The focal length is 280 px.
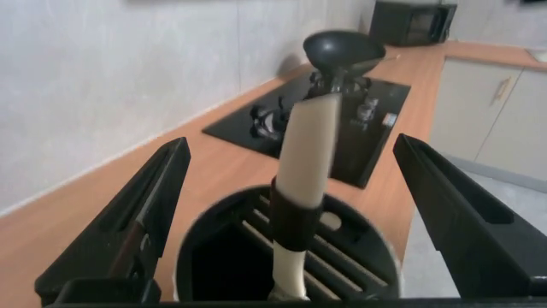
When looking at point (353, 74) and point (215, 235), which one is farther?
point (353, 74)

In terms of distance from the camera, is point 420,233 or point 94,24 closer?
point 94,24

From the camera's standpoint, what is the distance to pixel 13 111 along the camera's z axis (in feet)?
1.402

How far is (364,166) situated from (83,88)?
0.590m

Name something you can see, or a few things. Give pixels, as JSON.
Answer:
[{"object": "handle", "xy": [303, 162]}]

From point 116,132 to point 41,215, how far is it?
0.735 ft

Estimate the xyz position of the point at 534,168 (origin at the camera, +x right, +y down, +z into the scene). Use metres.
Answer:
(1.517, 0.080, 1.565)

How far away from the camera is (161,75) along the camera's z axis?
0.667m

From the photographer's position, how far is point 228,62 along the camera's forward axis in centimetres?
84.5

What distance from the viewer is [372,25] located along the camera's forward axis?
161.2 cm

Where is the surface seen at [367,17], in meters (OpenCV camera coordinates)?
(0.582, -0.851, 1.683)

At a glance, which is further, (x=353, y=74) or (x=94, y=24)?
(x=353, y=74)

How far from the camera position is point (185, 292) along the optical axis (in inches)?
6.18

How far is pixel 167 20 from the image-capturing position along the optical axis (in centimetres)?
63.2

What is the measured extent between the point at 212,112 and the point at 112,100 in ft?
1.033

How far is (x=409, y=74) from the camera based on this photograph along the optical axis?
3.778 feet

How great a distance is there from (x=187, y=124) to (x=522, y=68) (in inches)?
67.96

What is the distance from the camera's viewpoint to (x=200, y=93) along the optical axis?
803 mm
